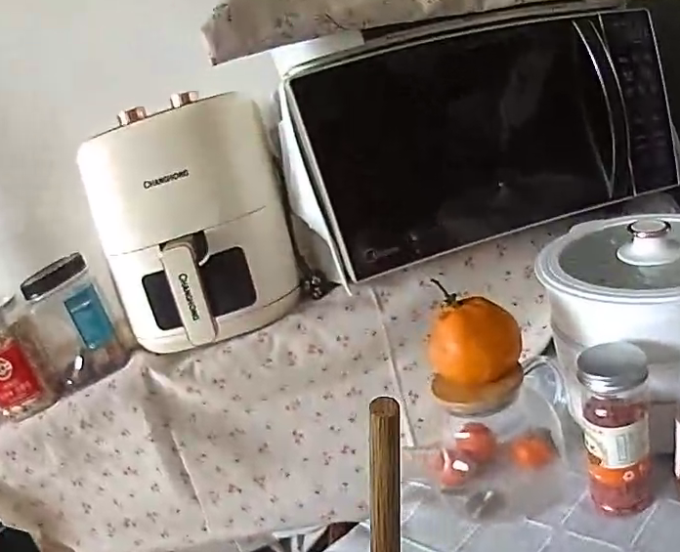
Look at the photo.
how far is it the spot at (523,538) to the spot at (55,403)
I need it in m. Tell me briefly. Roughly 0.580 m.
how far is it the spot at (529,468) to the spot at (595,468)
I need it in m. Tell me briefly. Roughly 0.109 m.
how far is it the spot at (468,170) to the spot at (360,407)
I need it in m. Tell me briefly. Roughly 0.323 m.
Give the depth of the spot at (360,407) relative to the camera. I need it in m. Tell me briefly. The depth is 0.748 m.
